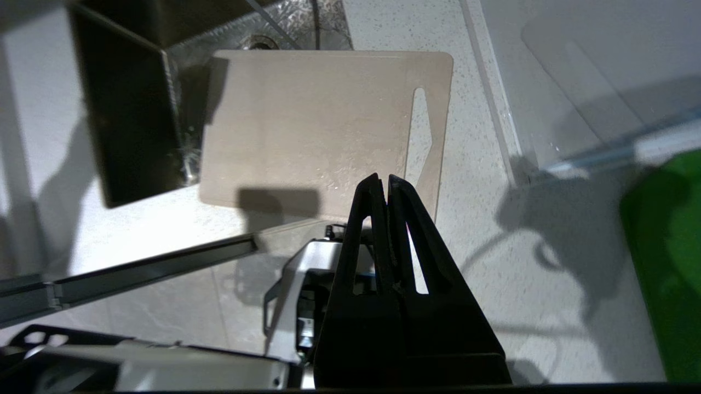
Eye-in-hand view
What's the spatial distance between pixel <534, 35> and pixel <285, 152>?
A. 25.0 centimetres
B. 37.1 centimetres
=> B.
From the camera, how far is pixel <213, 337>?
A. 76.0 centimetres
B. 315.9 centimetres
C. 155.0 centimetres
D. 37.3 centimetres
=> C.
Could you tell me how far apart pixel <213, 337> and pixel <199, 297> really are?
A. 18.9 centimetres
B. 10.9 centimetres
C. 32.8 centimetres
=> A.
